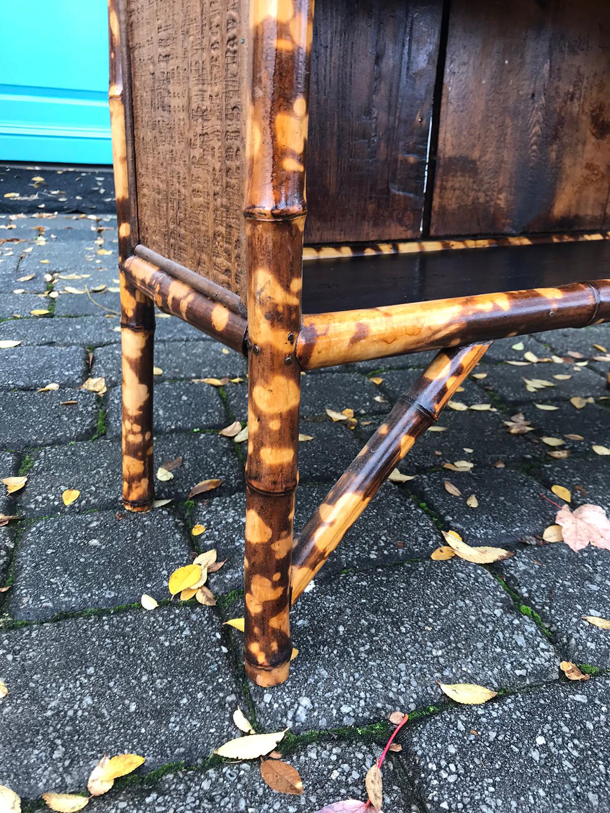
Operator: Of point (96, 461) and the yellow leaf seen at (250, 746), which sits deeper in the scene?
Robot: The farther one is point (96, 461).
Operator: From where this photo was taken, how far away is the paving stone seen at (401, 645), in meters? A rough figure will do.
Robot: Approximately 0.68 meters.
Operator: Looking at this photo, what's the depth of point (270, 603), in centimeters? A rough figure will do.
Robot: It's roughly 63 centimeters from the lens.
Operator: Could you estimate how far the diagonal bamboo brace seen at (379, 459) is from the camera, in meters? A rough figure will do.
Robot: 0.66 meters, roughly.
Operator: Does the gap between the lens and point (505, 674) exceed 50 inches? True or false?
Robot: false
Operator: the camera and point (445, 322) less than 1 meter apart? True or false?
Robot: true
